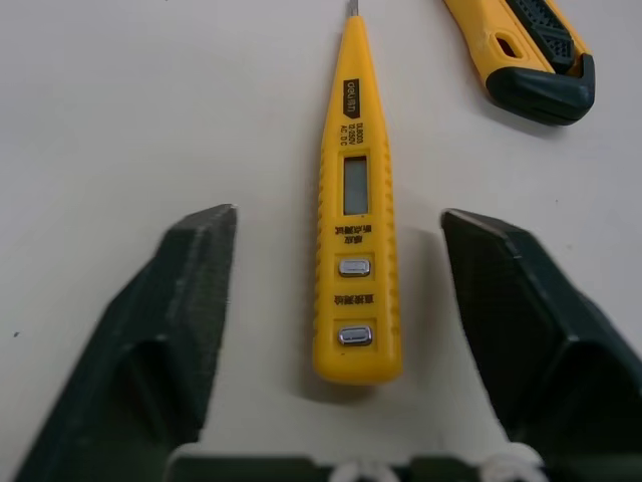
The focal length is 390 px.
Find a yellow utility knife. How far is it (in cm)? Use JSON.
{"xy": [357, 336], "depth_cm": 8.2}
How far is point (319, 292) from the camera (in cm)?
8.8
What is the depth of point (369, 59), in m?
0.120
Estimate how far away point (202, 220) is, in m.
0.083
